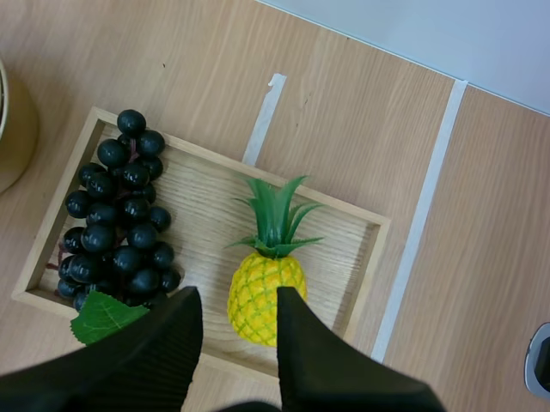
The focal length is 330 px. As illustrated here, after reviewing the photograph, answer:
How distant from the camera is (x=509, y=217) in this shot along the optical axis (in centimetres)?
31.2

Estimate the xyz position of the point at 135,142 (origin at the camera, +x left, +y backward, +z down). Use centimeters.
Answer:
(10.9, -25.6, -5.1)

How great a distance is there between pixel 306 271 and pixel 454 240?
0.468ft

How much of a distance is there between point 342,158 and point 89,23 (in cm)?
25.4

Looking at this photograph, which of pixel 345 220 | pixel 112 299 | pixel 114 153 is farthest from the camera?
pixel 345 220

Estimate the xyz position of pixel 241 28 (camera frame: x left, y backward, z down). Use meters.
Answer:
(0.032, -0.301, -0.165)

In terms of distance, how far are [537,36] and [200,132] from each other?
0.880 feet

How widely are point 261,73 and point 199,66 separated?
0.182 feet

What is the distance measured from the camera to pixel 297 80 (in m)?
0.303

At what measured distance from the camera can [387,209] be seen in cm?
30.3

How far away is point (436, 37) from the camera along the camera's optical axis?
0.896 ft

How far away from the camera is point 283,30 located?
0.304 meters

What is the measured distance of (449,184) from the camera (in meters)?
0.309

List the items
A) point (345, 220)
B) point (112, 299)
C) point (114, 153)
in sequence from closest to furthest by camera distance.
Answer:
point (112, 299)
point (114, 153)
point (345, 220)

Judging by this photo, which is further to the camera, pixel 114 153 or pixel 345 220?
pixel 345 220

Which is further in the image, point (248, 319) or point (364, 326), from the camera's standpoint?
point (364, 326)

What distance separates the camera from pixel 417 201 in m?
0.306

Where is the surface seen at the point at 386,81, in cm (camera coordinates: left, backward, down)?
(-10.2, -30.9, -11.9)

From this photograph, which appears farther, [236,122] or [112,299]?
[236,122]

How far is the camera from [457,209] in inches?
12.16

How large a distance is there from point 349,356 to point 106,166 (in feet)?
0.772

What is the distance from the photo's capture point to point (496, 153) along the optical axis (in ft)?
1.032

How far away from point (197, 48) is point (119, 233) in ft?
0.581
